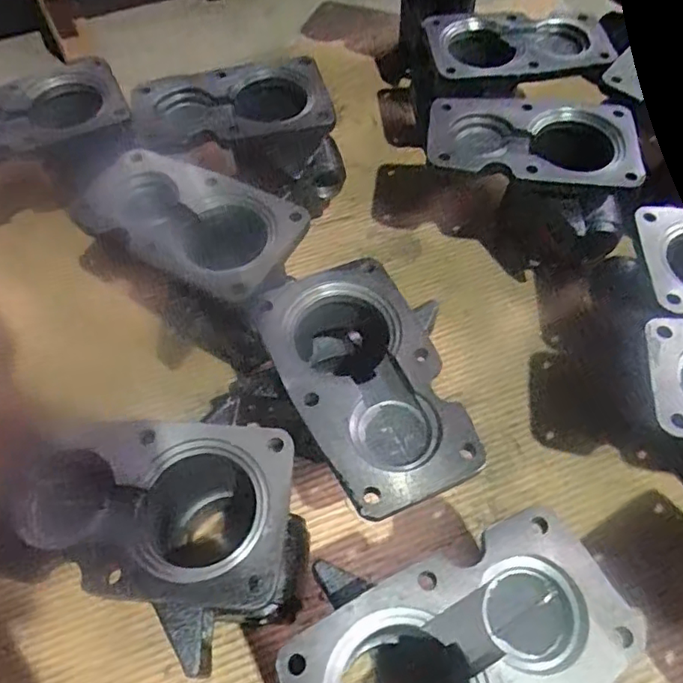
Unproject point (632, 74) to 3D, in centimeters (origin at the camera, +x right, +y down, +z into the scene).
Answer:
(28.6, -26.2, 58.4)

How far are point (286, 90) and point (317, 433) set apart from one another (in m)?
0.346

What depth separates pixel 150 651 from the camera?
0.438 m

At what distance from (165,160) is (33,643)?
1.324 feet

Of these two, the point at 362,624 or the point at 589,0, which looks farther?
the point at 589,0

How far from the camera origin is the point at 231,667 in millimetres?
432

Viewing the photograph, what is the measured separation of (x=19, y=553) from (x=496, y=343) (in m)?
0.430

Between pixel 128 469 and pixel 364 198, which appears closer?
pixel 128 469

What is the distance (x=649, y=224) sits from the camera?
48.6 cm

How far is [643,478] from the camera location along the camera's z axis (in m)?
0.505

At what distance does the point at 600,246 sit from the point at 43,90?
57.6cm

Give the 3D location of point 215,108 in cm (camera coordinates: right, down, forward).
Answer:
(-12.0, -22.2, 56.8)

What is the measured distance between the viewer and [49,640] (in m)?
0.440

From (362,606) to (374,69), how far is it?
69.9cm

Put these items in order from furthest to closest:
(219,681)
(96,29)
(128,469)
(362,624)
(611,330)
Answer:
(96,29)
(611,330)
(219,681)
(128,469)
(362,624)

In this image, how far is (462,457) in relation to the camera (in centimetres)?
38.7

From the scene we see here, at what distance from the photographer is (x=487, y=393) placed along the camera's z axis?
1.805 ft

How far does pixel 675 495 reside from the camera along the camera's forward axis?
49.7 centimetres

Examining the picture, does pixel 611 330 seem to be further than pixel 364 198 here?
No

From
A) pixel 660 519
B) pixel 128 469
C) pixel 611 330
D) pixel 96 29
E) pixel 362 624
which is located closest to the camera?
pixel 362 624

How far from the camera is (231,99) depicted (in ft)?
1.866

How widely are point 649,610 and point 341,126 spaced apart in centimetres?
58.7

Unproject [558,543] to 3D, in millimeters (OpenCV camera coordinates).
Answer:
(130, 121, 356)
